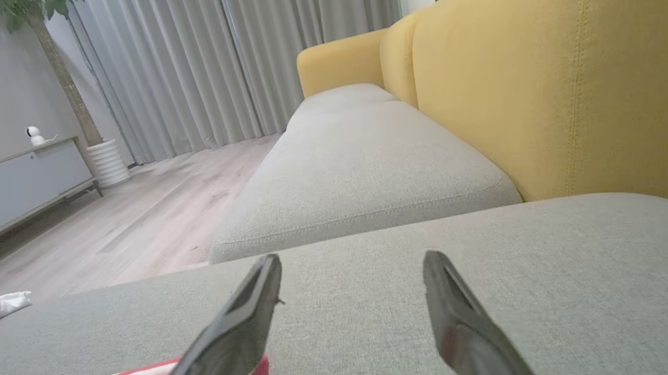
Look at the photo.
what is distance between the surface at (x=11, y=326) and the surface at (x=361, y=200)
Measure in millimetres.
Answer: About 497 millimetres.
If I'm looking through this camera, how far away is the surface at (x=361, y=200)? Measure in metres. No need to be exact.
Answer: About 0.59 metres.
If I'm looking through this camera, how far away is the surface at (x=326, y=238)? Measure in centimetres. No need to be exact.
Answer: About 58 centimetres.
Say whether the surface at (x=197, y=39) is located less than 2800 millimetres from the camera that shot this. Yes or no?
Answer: No.
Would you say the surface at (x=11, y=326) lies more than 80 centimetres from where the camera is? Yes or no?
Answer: No.
